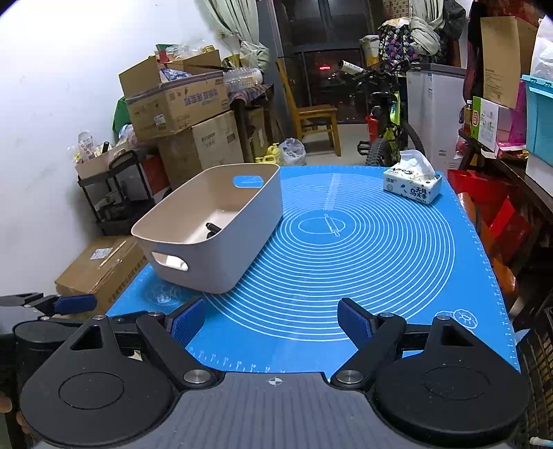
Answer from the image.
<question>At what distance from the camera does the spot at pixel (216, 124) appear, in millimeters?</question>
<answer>1176 millimeters</answer>
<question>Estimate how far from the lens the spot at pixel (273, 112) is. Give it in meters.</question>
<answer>2.019 meters</answer>
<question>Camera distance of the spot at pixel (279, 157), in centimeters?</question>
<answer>193.3 centimeters</answer>
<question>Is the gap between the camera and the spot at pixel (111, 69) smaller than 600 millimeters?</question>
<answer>no</answer>
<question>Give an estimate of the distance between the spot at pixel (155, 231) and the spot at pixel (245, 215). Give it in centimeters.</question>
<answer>20.4 centimeters</answer>
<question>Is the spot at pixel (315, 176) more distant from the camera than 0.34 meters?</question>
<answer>yes</answer>
